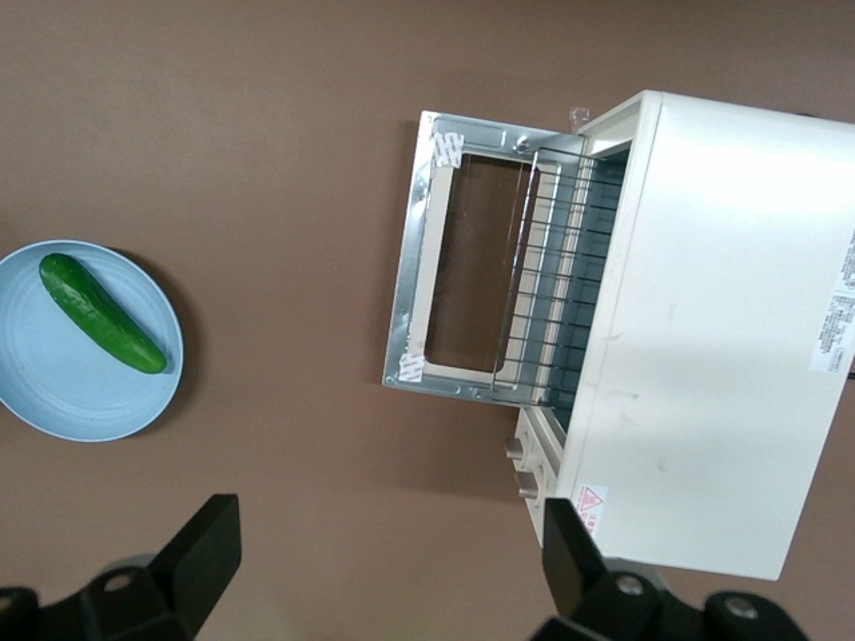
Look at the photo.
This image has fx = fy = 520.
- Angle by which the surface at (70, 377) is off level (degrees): 2
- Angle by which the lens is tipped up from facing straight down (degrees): 12
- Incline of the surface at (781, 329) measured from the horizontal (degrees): 2
